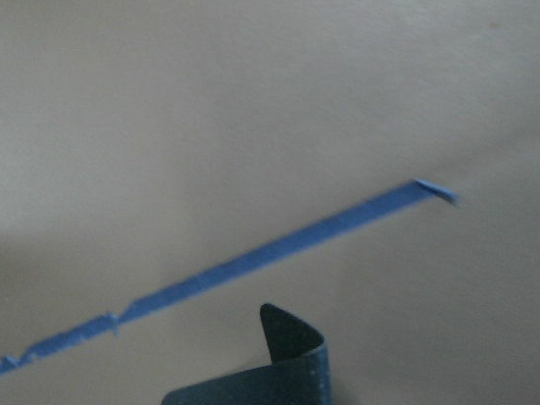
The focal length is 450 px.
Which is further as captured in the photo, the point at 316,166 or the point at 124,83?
the point at 124,83

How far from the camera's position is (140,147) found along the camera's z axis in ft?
0.850

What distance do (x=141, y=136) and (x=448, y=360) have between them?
194mm

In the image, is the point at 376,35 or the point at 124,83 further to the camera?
the point at 124,83

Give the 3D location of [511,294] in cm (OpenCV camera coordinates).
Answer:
(9.7, 3.7, 18.0)

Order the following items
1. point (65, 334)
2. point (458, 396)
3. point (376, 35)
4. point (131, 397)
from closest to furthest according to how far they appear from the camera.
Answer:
point (458, 396), point (376, 35), point (131, 397), point (65, 334)

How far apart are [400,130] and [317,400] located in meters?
0.135

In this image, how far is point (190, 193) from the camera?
0.797 ft

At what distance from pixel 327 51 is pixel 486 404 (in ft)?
0.560

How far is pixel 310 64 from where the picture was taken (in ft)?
0.732

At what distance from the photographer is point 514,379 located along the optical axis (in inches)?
6.95

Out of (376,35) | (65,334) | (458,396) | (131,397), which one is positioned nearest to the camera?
(458,396)

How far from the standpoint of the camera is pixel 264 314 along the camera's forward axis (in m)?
0.169

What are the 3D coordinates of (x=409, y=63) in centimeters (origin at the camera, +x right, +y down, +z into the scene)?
(6.3, -6.4, 20.4)

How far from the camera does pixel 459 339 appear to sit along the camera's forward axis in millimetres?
185

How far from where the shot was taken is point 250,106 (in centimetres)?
23.4

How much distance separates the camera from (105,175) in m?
0.267

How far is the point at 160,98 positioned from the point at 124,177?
4.9 cm

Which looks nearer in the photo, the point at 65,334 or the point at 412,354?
the point at 412,354

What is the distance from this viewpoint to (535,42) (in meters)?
0.184

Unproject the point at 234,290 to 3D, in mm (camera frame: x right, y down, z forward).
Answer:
(-17, 44, 227)

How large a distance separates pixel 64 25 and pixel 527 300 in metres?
0.302

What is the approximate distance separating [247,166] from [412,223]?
0.086 m
